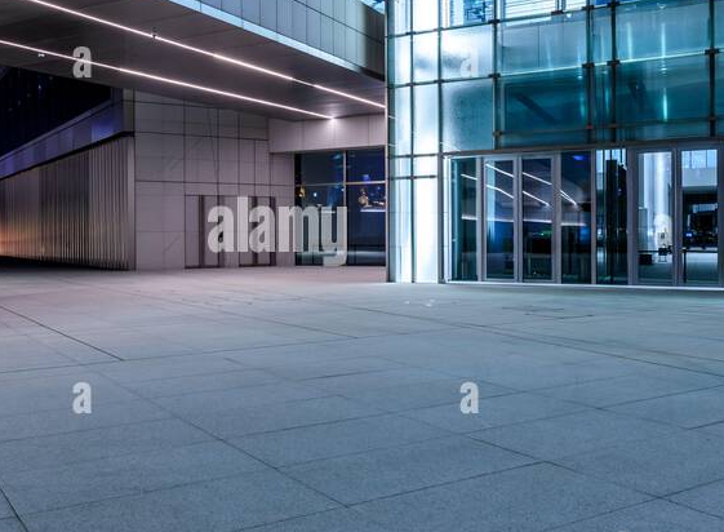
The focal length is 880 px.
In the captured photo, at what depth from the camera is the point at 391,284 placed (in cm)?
2765

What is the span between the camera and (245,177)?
40.3 metres

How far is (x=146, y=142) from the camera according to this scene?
36.4m

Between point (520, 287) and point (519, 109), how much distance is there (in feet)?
18.3

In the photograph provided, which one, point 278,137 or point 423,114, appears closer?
point 423,114

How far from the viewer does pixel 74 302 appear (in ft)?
66.6

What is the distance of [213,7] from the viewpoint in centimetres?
2311

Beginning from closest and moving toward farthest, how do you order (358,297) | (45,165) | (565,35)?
(358,297) < (565,35) < (45,165)

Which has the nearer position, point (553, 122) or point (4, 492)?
point (4, 492)

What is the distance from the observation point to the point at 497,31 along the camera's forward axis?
2765 centimetres

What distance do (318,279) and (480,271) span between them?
240 inches

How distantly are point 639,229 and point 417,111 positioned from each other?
784cm

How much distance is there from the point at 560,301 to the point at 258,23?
1151 centimetres

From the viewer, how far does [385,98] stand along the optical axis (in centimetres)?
3419

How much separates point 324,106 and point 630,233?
16335 millimetres

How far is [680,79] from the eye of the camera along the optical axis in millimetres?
25231

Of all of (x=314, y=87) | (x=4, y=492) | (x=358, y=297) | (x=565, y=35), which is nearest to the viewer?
(x=4, y=492)

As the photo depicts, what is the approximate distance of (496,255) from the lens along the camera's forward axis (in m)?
27.7

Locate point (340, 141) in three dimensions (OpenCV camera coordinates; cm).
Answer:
(-109, -564, 4033)

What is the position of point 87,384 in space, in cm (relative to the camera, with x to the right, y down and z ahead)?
(-302, 130, 940)

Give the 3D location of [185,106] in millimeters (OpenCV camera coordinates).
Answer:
(-7632, -6823, 37433)

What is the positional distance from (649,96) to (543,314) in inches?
414

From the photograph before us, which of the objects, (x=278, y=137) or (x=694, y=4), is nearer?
(x=694, y=4)
